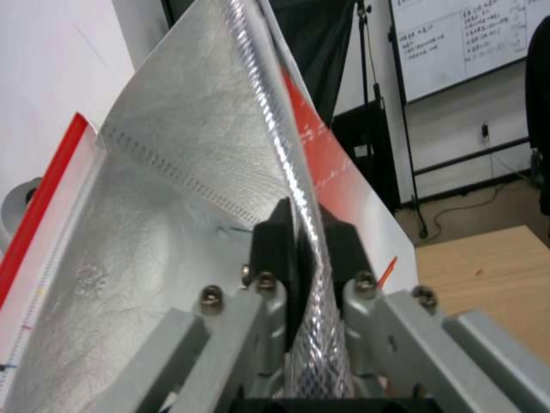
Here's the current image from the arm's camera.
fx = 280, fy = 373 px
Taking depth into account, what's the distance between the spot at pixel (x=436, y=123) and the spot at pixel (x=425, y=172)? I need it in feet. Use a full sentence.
Measured in 3D, the distance from the spot at pixel (x=436, y=123) to the spot at pixel (x=425, y=172) is 1.1 ft.
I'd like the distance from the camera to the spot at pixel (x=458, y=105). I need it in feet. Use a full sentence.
By my estimate, the spot at pixel (x=458, y=105) is 7.7 ft from the camera.
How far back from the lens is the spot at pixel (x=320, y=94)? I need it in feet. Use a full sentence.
The range from the camera to the spot at pixel (x=320, y=94) is 3.9 ft.
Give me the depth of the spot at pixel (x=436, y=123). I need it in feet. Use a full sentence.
The distance from the camera to the spot at pixel (x=436, y=123) comes out to 8.0 ft.
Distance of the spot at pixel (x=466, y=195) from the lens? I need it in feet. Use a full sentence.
Looking through the camera, the spot at pixel (x=466, y=195) is about 8.1 ft away.
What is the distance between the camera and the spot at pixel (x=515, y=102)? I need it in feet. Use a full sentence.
The spot at pixel (x=515, y=102) sits 7.3 ft from the camera.
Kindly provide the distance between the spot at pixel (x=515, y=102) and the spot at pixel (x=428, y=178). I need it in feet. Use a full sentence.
The direct distance between the spot at pixel (x=515, y=102) and the spot at pixel (x=428, y=178) works out to 2.5 ft.
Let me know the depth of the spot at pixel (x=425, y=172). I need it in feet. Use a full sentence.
Looking through the camera, the spot at pixel (x=425, y=172) is about 8.1 ft away.
